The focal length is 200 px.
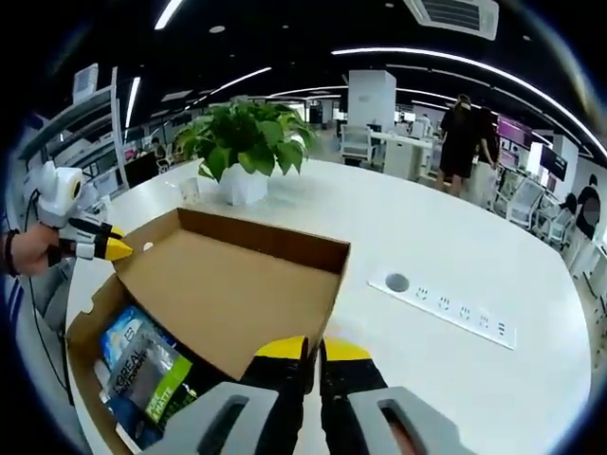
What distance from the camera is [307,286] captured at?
199mm

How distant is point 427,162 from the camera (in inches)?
93.52

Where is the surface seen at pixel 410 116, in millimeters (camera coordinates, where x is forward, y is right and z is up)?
(4296, 2737, 3586)

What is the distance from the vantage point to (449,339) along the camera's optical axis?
0.206 metres

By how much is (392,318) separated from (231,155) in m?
0.448

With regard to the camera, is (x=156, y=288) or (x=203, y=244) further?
(x=203, y=244)

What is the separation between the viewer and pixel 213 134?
0.355 metres

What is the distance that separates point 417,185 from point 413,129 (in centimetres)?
464.3

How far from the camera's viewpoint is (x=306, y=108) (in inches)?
193.58

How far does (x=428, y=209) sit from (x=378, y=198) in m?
0.157

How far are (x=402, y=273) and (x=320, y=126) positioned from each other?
18.456 ft

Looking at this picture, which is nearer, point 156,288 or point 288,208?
point 156,288

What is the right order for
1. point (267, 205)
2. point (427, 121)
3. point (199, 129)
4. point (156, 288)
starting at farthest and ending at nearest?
point (427, 121), point (267, 205), point (199, 129), point (156, 288)

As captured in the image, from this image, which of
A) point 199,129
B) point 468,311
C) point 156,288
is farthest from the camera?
point 199,129

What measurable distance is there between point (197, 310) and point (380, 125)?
531.8 cm

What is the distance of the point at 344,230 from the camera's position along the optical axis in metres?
0.425

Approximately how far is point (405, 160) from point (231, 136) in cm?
271.0

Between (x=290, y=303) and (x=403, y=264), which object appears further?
(x=403, y=264)

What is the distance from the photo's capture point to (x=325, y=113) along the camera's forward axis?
4843mm

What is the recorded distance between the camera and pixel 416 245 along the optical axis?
0.380 meters

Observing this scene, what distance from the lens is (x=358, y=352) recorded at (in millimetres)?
88

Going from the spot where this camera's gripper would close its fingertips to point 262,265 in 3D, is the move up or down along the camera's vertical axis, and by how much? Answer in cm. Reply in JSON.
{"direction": "up", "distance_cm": 3.0}

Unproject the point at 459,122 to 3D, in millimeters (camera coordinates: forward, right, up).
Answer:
(1511, 1678, 1386)

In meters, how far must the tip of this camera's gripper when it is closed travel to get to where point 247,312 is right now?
0.082

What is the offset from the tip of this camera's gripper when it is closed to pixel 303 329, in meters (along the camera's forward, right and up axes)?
(0.030, -0.019, -0.016)

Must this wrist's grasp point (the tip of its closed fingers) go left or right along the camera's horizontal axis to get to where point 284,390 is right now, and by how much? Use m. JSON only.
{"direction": "left", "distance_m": 0.022}

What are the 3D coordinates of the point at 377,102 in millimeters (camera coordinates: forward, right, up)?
(3871, 1619, 3494)
